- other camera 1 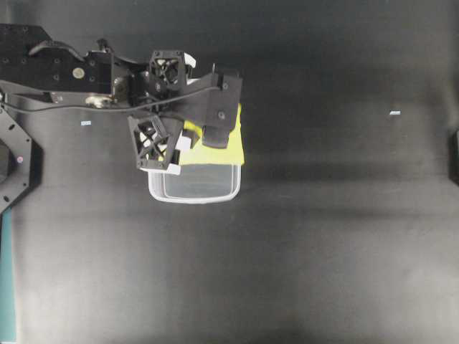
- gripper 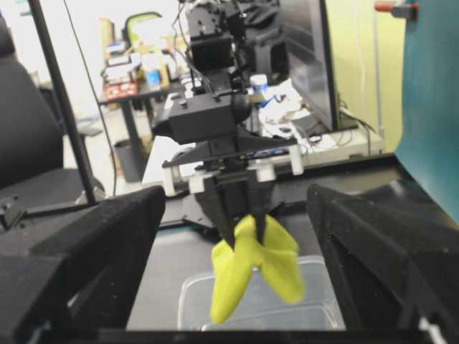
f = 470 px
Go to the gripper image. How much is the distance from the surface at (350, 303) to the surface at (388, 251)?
0.028 meters
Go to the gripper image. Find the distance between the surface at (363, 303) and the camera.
0.119 meters
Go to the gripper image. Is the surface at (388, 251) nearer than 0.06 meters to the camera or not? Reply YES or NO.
NO
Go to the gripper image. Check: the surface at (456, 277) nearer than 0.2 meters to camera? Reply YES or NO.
YES
